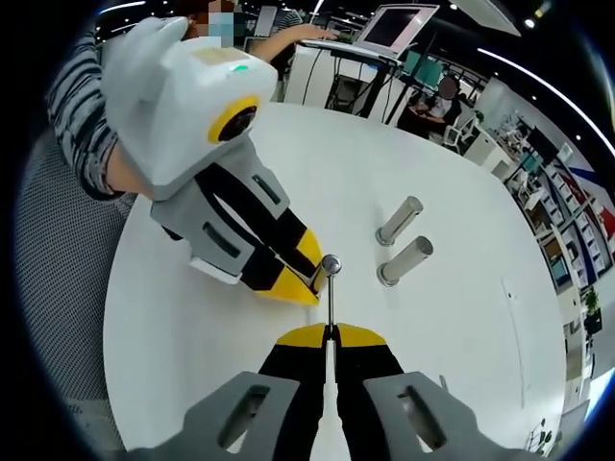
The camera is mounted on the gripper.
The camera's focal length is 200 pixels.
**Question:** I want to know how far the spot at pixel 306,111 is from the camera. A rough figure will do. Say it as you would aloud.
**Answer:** thirty-eight centimetres

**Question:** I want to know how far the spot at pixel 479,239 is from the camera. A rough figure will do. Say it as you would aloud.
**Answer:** thirty centimetres

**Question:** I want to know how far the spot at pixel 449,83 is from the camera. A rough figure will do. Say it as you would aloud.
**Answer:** one hundred thirty centimetres

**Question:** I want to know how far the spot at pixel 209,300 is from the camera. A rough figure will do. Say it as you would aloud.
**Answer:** fourteen centimetres

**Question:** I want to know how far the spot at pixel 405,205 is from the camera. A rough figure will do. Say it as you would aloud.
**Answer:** eighteen centimetres

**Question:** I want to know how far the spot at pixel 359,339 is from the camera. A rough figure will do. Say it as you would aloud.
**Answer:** nine centimetres

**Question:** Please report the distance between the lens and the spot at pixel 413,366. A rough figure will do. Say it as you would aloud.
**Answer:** fifteen centimetres

